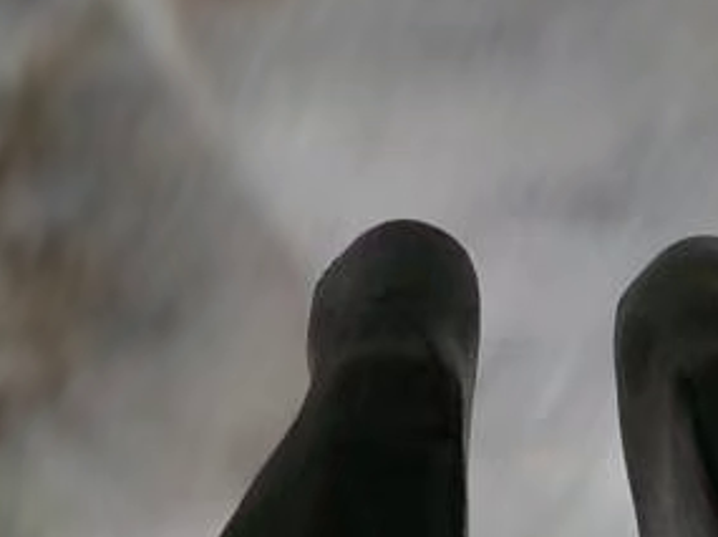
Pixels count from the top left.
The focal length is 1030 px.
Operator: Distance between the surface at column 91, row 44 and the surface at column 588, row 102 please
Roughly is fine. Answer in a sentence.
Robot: I get 13 inches.
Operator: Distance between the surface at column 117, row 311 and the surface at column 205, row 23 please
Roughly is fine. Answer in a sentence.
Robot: I get 8 inches.
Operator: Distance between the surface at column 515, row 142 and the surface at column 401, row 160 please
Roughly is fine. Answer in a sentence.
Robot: I get 3 inches.
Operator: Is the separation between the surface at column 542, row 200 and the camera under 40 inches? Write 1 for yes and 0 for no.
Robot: 1
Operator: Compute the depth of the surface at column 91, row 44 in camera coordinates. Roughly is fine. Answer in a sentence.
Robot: The surface at column 91, row 44 sits about 27 inches away.
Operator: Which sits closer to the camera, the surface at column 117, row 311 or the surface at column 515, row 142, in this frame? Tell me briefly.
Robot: Closer: the surface at column 515, row 142
